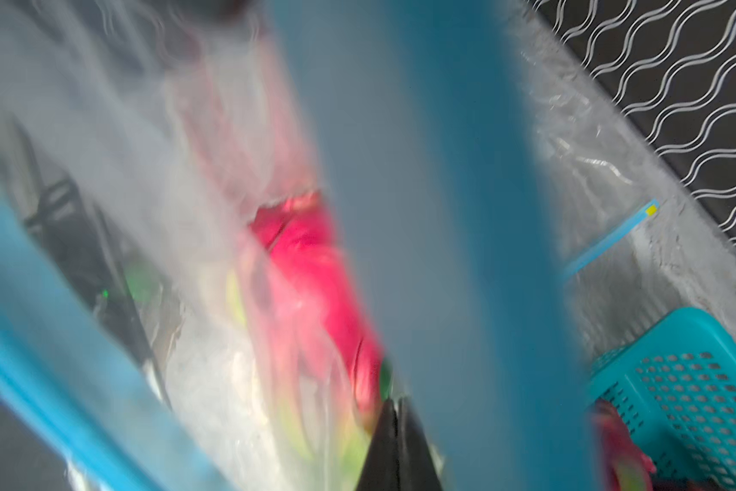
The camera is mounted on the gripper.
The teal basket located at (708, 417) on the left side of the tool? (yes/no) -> no
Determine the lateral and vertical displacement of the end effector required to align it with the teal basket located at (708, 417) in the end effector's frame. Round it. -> 31 cm to the right and 18 cm down.
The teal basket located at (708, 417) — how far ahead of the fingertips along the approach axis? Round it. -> Approximately 13 cm.
